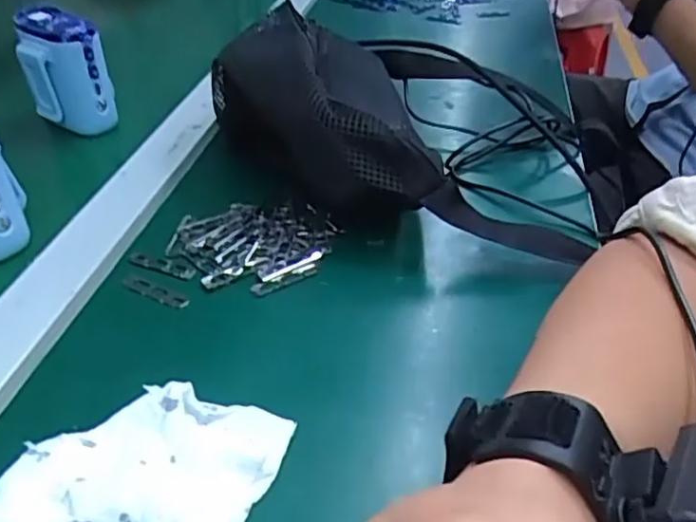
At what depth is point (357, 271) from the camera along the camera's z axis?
1.278 feet

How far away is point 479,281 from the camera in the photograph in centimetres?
39.0

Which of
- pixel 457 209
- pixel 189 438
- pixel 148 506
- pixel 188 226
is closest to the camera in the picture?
pixel 148 506

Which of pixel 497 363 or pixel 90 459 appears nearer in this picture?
pixel 90 459

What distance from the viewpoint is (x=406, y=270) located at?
0.391 m

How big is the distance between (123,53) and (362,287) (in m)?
1.192

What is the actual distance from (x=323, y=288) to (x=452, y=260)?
0.086 m

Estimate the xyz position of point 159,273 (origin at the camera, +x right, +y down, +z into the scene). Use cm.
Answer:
(-11.1, 0.8, 38.5)

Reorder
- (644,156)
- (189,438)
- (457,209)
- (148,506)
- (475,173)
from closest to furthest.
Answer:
1. (148,506)
2. (189,438)
3. (457,209)
4. (475,173)
5. (644,156)

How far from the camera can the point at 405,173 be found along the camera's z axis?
38.5 centimetres

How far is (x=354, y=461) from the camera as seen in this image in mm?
282

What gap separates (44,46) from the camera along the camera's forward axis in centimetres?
49.4

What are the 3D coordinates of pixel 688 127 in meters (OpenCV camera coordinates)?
(0.424, -0.166, 0.776)

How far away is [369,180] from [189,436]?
0.180 meters

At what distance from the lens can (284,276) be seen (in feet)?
1.254

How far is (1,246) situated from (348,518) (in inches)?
10.80

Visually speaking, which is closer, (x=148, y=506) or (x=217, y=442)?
(x=148, y=506)

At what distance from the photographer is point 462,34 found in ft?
2.540

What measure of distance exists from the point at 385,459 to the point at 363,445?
1.3 centimetres

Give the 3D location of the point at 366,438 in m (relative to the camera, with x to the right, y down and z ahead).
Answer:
(0.008, 0.082, 0.293)

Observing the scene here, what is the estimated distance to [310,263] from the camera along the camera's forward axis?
0.393 metres

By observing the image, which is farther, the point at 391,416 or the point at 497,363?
the point at 497,363

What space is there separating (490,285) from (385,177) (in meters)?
0.092
